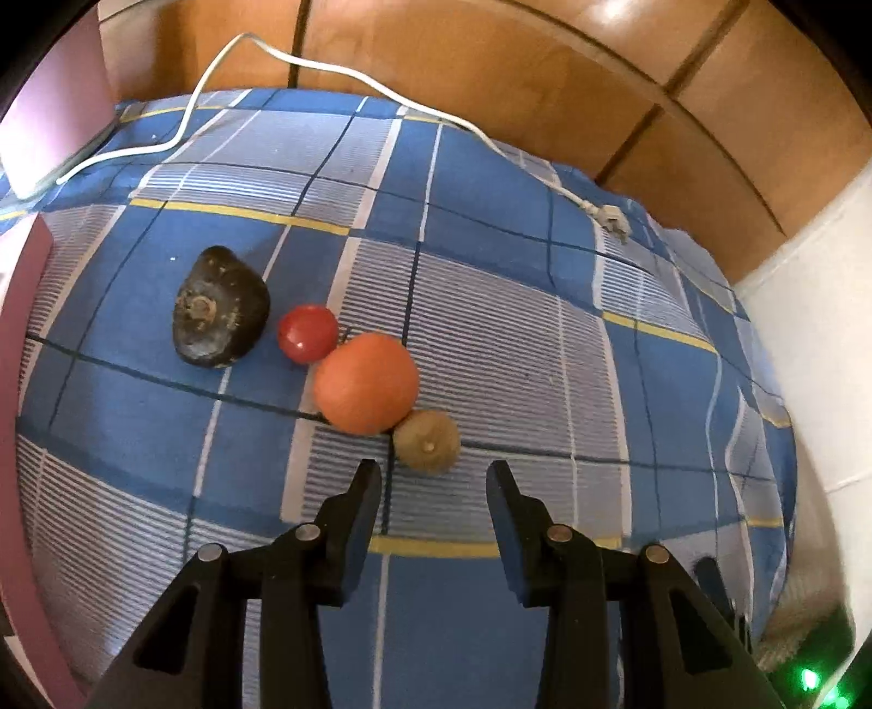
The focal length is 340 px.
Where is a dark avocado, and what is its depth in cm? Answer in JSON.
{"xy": [222, 301], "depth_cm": 10.7}
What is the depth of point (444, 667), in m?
0.10
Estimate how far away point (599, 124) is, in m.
0.26
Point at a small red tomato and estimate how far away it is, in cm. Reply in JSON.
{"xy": [310, 328], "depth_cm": 12.4}
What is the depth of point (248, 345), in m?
0.12
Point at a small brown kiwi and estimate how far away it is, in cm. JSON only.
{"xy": [425, 437], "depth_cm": 11.9}
